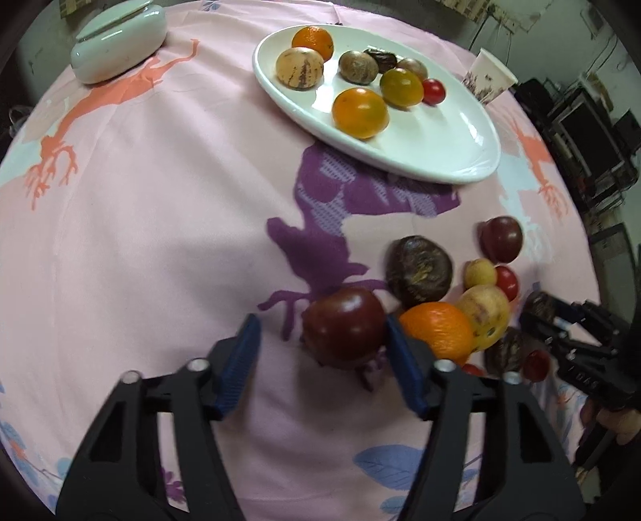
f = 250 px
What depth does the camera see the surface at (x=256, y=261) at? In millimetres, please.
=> 132 millimetres
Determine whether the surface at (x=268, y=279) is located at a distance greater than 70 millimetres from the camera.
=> yes
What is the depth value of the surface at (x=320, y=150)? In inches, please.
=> 6.3 inches
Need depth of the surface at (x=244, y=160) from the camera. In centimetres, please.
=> 14.8 centimetres
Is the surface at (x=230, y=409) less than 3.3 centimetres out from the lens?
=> no
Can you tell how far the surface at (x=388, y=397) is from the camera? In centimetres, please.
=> 12.4 centimetres
